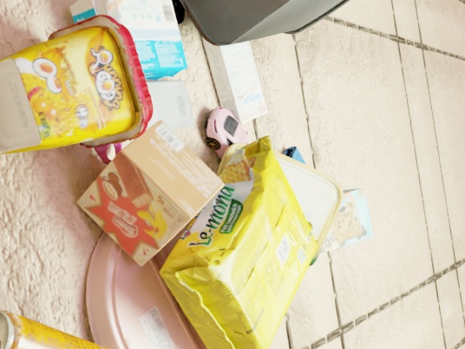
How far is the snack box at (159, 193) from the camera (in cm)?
79.2
